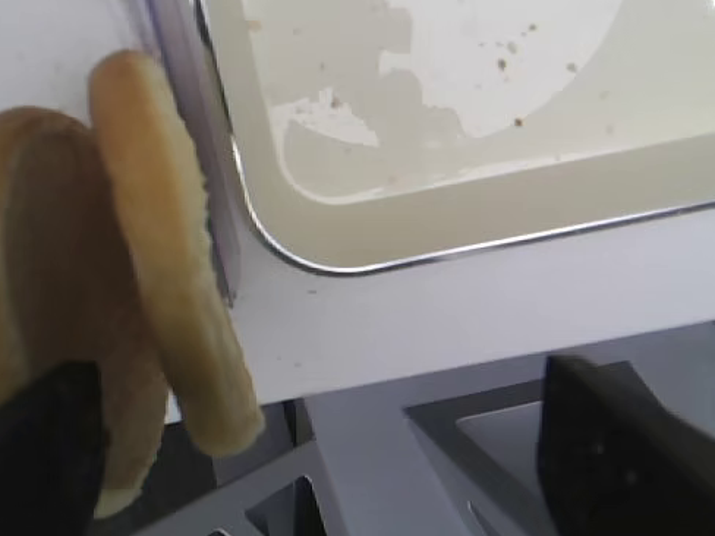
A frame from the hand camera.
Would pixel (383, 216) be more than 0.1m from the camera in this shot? Yes.
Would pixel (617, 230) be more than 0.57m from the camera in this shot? No.
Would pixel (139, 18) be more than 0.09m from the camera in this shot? Yes.
